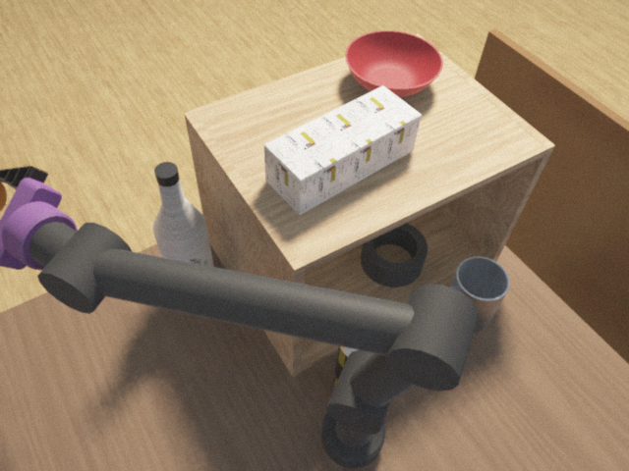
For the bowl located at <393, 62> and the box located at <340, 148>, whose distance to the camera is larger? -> The bowl
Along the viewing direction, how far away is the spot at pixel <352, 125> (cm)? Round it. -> 72 cm
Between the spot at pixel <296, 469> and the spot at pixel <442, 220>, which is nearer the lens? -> The spot at pixel <296, 469>
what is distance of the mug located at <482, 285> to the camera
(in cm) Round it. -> 97 cm
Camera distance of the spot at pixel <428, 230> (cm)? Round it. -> 106 cm
